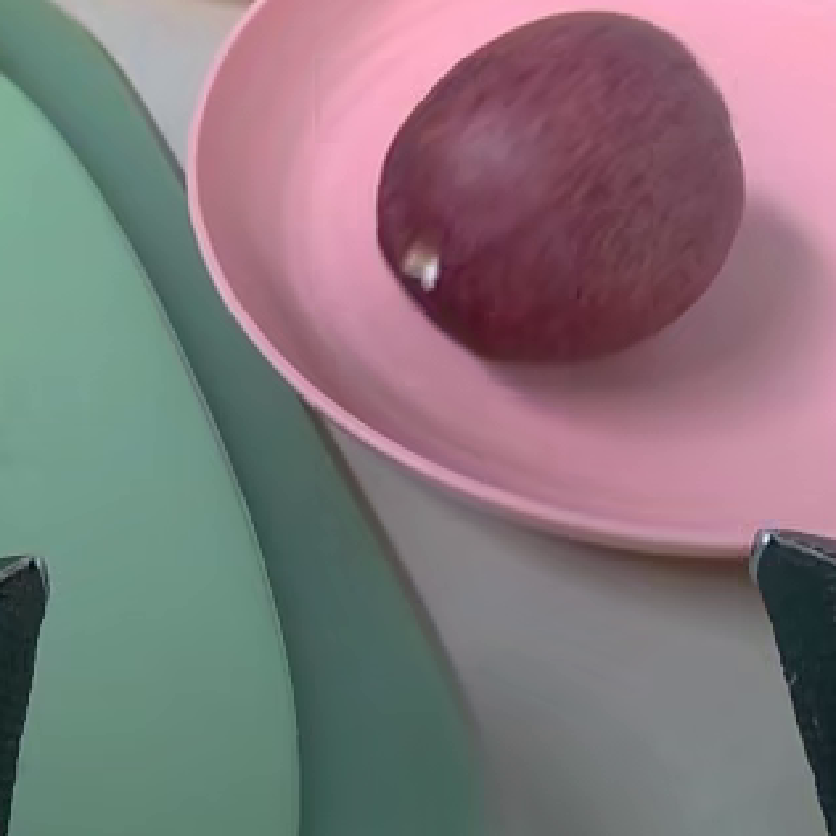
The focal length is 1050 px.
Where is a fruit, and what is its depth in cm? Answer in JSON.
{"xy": [564, 178], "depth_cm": 16.5}
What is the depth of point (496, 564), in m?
0.18
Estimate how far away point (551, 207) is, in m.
0.17
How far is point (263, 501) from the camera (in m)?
0.20
